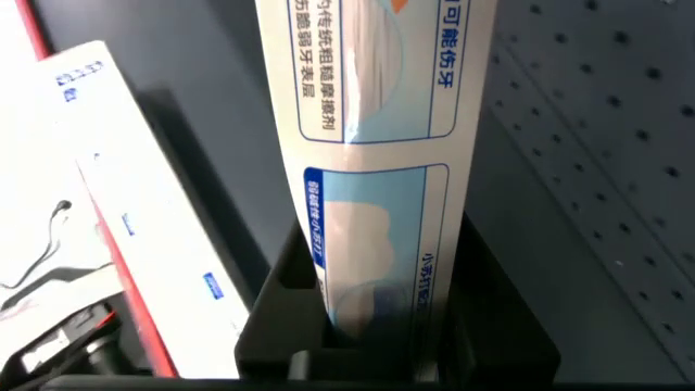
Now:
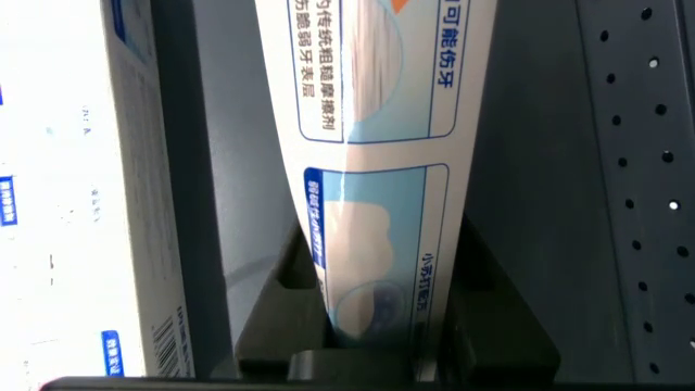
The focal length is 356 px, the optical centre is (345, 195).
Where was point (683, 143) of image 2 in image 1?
[518, 73]
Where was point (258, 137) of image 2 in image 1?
[246, 170]
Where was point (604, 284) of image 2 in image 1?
[535, 190]
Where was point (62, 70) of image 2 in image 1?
[124, 148]
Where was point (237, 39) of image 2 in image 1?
[216, 118]
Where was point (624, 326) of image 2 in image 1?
[567, 216]
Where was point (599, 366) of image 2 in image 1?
[562, 252]
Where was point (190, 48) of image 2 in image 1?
[189, 132]
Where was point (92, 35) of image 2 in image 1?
[135, 126]
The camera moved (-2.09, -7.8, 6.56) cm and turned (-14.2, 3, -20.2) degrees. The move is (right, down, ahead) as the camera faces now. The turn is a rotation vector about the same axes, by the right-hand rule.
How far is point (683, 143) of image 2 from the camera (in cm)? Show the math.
In image 1: (518, 73)
Lens distortion: small
Corrected for the turn = (518, 73) rotated by (14.2, -3, 20.2) degrees = (561, 44)
Disparity in x = 561 - 683 = -122 px
Pixels from centre = 561 - 345 = 216 px
Depth = (focal length * move right - pixels from centre * move ahead) / disparity = (356 * (-2.09) - 216 * 6.56) / (-122) = (-744.04 - 1416.96) / (-122) = -2161 / (-122) = 17.7 cm
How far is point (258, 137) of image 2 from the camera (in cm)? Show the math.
In image 1: (246, 170)
Lens distortion: small
Corrected for the turn = (246, 170) rotated by (14.2, -3, 20.2) degrees = (251, 39)
Disparity in y = 39 - 137 = -98 px
Pixels from centre = 39 - 195 = -156 px
Depth = (focal length * move down - pixels from centre * move ahead) / disparity = (356 * (-7.8) - (-156) * 6.56) / (-98) = (-2776.8 - (-1023.36)) / (-98) = -1753.44 / (-98) = 17.9 cm
